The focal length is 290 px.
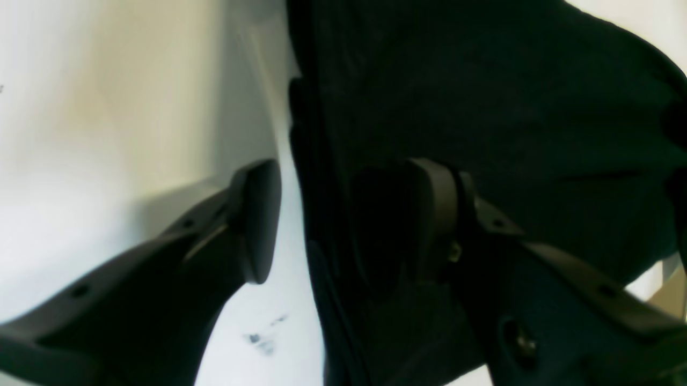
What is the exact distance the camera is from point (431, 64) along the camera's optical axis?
0.444 ft

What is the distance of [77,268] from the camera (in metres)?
0.093

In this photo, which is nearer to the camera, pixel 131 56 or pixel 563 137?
pixel 131 56

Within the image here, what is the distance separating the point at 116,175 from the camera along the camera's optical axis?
0.097 meters

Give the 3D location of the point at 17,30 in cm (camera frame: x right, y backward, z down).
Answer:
(-10.1, -8.6, -5.1)

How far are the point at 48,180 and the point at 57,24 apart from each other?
0.163 feet

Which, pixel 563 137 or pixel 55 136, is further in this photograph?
pixel 563 137

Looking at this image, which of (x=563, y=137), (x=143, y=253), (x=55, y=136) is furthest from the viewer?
(x=563, y=137)

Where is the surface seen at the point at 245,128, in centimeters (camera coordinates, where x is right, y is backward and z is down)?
(-4.1, -11.3, -2.6)

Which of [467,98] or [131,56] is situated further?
[467,98]

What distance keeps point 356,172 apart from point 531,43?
0.134 metres

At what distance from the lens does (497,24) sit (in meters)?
0.152

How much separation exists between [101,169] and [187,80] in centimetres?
4.2

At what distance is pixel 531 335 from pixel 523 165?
0.124 meters

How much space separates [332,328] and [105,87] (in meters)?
0.123

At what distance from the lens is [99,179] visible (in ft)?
0.312

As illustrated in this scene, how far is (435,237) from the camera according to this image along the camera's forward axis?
0.085 meters

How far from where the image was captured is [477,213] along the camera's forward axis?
82mm

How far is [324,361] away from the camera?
128 mm

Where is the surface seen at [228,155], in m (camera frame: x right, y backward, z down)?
(-0.046, -0.111, -0.016)

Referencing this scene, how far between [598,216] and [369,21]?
0.586 ft

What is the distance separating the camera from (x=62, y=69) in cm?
9.1

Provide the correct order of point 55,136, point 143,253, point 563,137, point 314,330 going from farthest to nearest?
point 563,137, point 314,330, point 55,136, point 143,253
